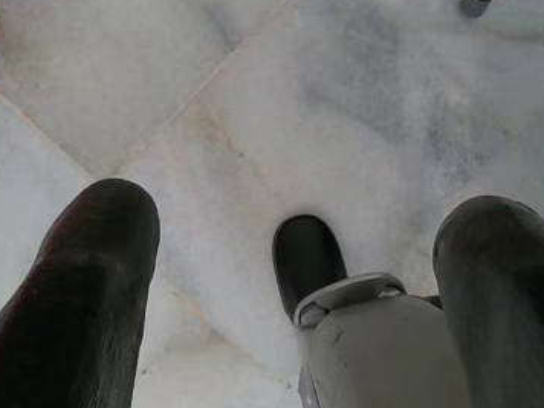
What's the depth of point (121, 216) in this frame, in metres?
0.094 metres
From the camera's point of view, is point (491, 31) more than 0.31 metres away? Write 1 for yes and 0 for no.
1
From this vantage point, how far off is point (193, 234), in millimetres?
645 millimetres
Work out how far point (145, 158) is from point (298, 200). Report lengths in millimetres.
166 millimetres
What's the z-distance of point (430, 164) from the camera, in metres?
0.650 metres
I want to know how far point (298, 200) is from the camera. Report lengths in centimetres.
64.8 centimetres
